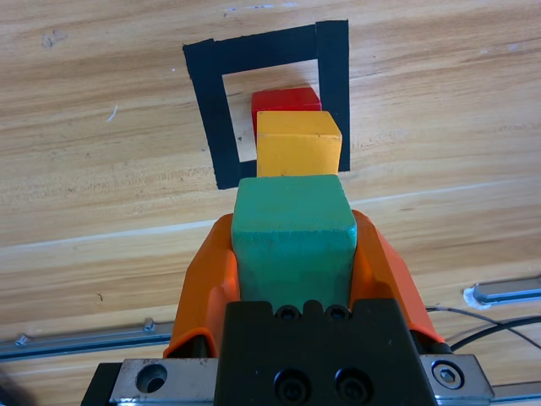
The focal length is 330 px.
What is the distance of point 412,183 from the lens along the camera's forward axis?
0.26 m

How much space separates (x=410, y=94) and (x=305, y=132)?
110mm

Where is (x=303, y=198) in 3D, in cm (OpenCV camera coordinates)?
(1.3, -0.3, 12.2)

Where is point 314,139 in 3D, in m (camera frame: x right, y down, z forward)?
(0.021, -0.031, 0.156)

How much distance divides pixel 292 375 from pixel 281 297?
5.4 cm

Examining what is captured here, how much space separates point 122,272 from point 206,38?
0.21m

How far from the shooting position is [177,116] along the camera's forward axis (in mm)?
228

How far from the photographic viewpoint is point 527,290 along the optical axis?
311mm

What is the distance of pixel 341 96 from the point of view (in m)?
0.22

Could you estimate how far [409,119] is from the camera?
0.765 ft

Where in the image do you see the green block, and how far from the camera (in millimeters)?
(293, 233), 108 millimeters

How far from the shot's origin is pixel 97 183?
0.25 metres

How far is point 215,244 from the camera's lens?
11.5 cm

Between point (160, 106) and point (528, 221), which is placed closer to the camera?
point (160, 106)

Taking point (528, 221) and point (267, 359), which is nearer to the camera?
point (267, 359)

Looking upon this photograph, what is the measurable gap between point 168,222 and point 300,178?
171 millimetres

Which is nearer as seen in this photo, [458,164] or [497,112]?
[497,112]

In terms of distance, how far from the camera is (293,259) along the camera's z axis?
11.2cm
